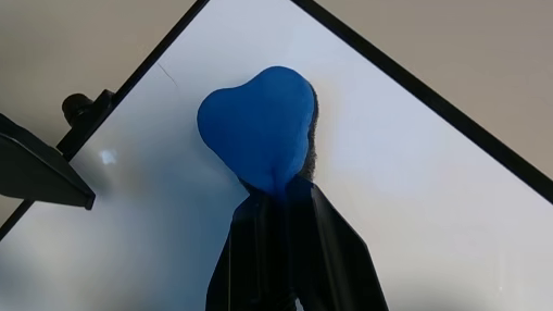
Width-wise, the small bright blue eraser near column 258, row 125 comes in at 38 millimetres.
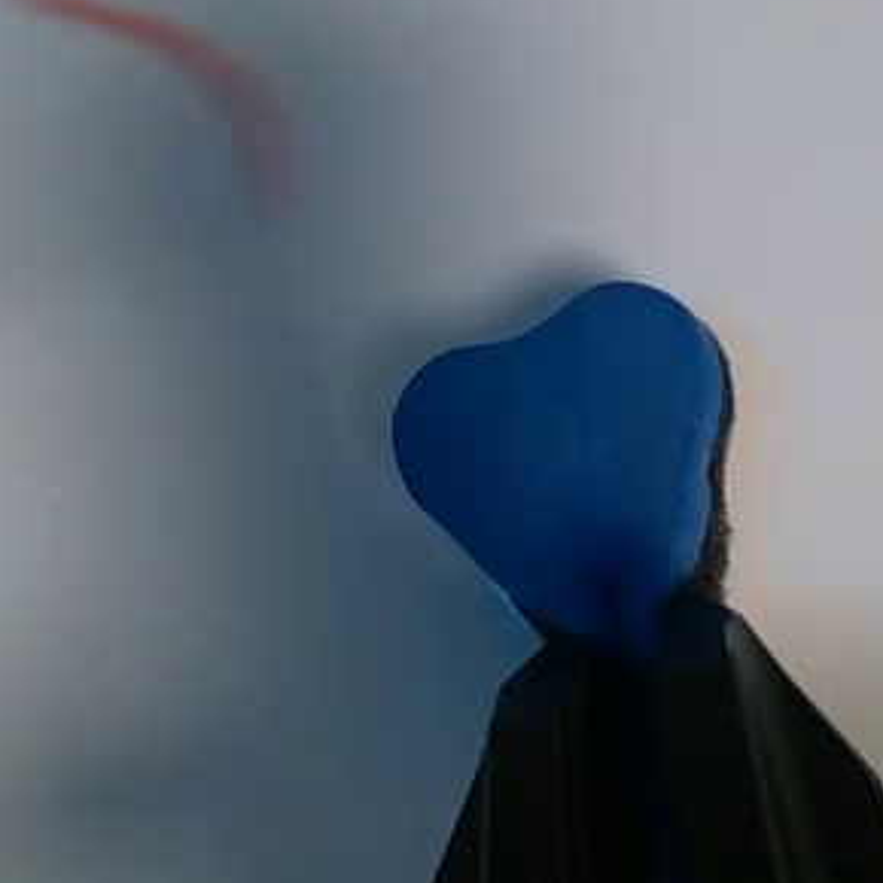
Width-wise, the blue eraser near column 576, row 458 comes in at 37 millimetres.
